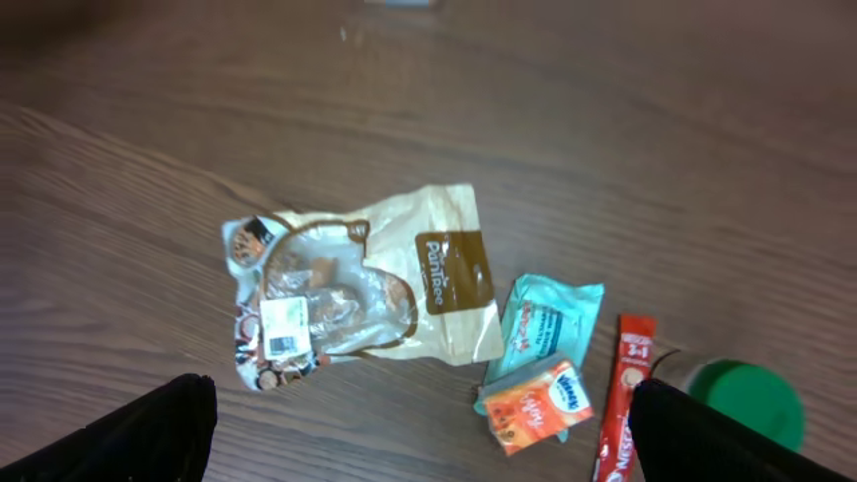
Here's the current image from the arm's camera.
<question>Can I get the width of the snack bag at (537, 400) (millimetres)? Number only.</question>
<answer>51</answer>
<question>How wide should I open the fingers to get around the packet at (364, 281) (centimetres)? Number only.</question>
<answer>12.8</answer>
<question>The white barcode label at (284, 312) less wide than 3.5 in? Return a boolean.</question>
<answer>True</answer>
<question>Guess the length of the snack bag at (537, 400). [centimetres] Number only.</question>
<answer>7.4</answer>
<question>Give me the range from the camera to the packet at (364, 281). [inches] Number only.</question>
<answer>14.6</answer>
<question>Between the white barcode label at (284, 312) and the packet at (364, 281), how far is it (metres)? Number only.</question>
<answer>0.071</answer>
